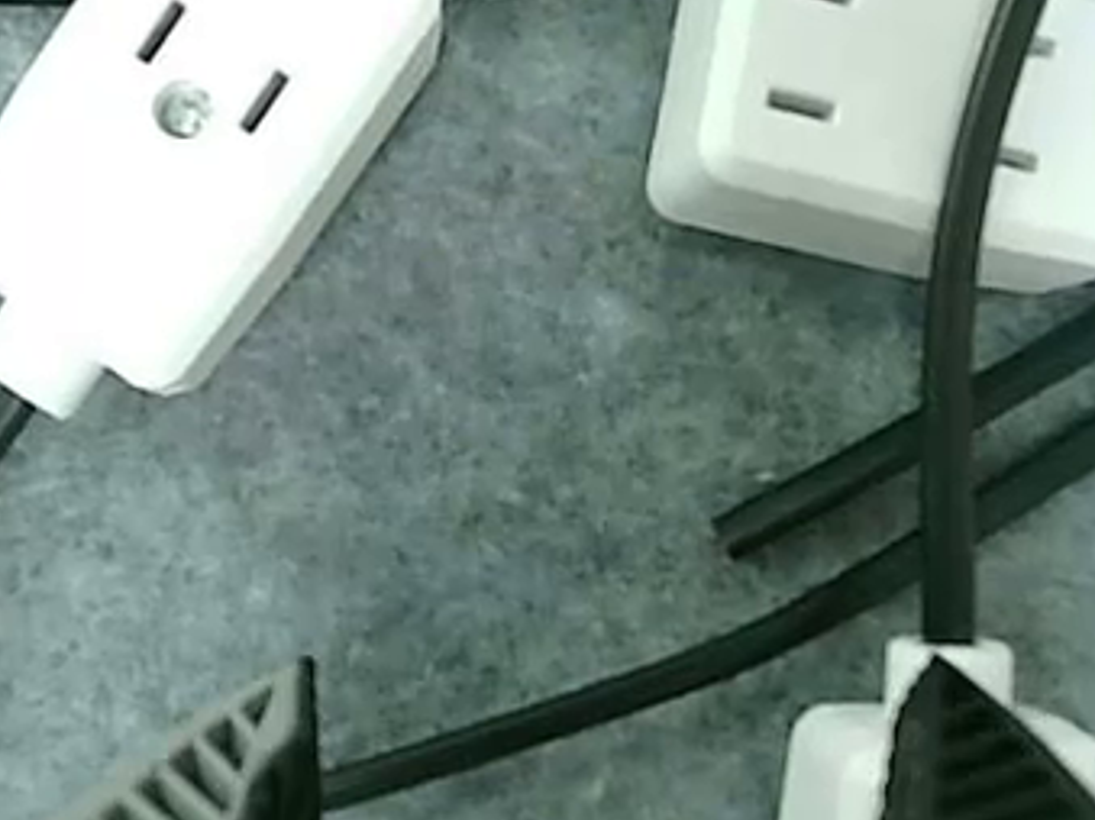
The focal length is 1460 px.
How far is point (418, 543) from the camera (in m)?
0.134
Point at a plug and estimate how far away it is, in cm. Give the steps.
Location: (243, 46)
Opposite edges: (40, 58), (310, 240)
Span in pixels = √((310 − 40)² + (240 − 58)²) = 326 px
Actual span ≈ 2.6 cm
Distance = focal length × actual span / span in pixels = 1460 × 2.6 / 326 = 11.6 cm
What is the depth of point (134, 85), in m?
0.118
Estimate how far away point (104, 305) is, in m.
0.119
